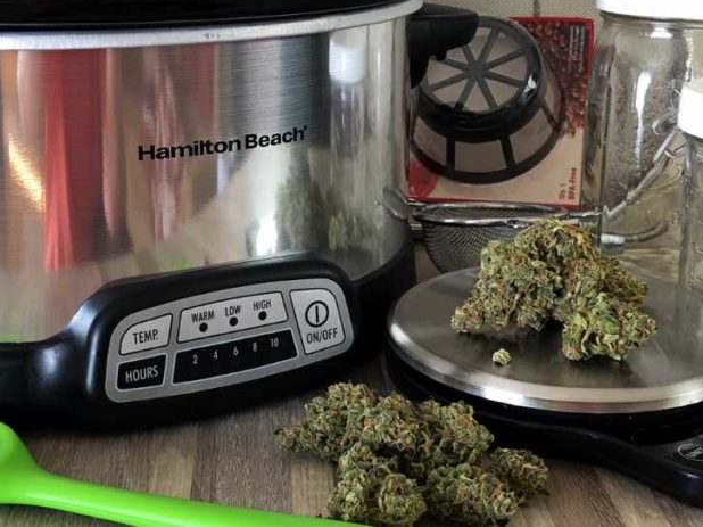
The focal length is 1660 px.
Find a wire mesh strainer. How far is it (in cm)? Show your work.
Position in the image: (473, 229)
Edge pixels: (422, 241), (563, 208)
Apparent size = √((563 - 422)² + (241 - 208)²) = 145 px
Actual size ≈ 7.8 cm
Depth = focal length · actual size / apparent size = 1660 · 7.8 / 145 = 89.3 cm
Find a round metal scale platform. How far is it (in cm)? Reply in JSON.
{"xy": [561, 381], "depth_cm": 68.6}
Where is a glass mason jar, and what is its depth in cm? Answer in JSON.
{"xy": [648, 95], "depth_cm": 88.7}
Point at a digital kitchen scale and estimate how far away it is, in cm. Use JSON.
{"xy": [628, 402], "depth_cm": 67.4}
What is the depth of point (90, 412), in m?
0.694
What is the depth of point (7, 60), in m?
0.661
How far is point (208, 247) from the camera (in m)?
0.703
